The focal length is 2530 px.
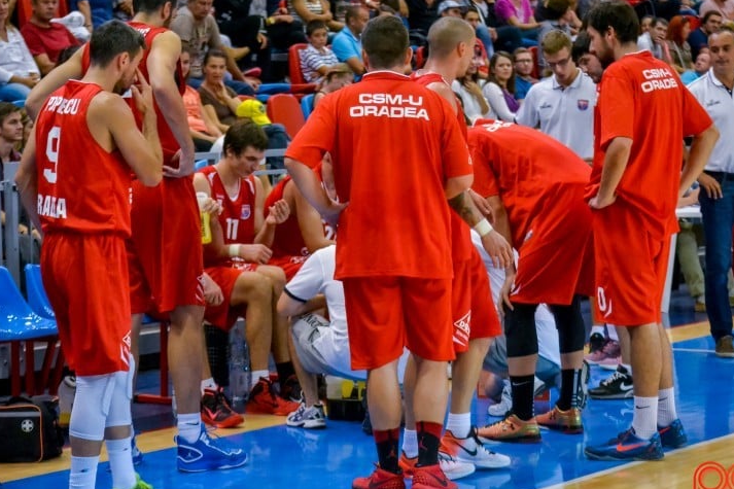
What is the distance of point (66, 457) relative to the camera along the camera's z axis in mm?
11985

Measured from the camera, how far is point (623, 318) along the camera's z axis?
1113 cm

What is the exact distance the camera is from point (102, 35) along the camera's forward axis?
944cm

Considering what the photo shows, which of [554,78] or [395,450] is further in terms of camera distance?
[554,78]

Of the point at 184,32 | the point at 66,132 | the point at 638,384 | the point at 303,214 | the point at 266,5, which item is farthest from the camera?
the point at 266,5

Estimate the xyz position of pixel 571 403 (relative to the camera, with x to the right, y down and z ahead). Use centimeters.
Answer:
(101, 78, 1247)

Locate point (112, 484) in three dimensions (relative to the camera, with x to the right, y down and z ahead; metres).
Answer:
(-1.04, 0.98, 10.34)

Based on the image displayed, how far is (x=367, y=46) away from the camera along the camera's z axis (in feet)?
32.9

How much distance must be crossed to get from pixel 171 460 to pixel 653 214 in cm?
247

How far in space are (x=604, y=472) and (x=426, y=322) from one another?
143 cm

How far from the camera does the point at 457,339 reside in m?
10.4

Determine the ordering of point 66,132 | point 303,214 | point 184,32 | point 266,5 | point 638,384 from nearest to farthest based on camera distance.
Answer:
point 66,132 < point 638,384 < point 303,214 < point 184,32 < point 266,5

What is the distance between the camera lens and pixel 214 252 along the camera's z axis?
13848 mm

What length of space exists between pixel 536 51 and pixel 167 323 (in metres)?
15.1

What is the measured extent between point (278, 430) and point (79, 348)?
148 inches

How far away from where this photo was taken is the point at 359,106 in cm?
979

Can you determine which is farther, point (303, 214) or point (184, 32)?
point (184, 32)

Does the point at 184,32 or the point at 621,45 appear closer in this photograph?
the point at 621,45

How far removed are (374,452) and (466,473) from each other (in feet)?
3.98

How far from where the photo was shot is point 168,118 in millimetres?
10363

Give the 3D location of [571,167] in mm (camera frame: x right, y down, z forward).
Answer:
(976, -368, 12064)

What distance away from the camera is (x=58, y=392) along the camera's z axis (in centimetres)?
1315

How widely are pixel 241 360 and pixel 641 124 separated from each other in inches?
158
